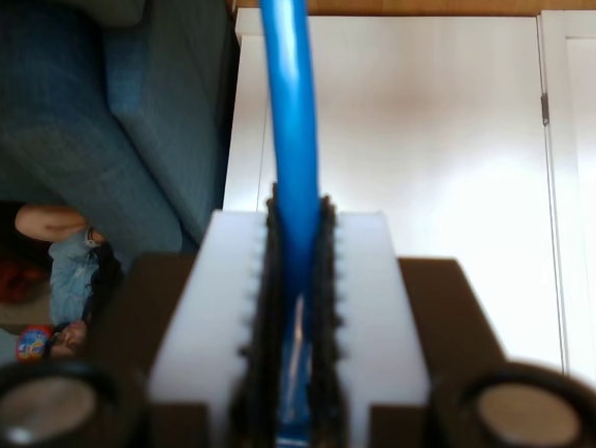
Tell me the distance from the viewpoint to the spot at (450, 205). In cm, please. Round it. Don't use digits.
One hundred seventy-five centimetres

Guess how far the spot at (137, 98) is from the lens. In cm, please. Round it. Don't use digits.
One hundred fourteen centimetres

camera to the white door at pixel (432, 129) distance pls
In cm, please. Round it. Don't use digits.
One hundred eighty-four centimetres

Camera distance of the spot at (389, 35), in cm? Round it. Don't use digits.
One hundred ninety-eight centimetres

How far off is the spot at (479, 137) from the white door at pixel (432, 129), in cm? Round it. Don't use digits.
Fourteen centimetres

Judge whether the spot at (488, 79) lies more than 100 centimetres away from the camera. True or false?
True

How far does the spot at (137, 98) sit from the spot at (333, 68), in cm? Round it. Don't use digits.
Ninety-four centimetres

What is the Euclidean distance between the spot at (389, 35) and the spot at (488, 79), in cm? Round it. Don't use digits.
Thirty-four centimetres

